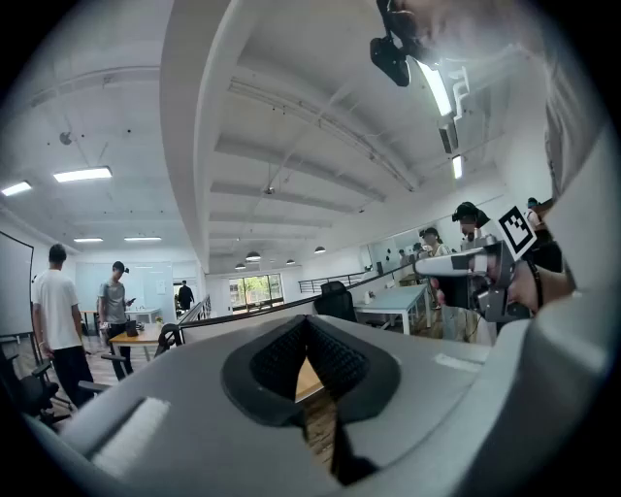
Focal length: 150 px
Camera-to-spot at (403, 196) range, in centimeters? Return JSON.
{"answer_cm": 501}
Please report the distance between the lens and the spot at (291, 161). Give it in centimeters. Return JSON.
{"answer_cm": 299}
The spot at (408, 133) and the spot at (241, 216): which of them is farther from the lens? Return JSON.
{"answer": "spot at (241, 216)"}
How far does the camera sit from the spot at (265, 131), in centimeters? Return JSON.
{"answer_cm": 215}
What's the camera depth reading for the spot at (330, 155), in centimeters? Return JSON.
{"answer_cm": 306}
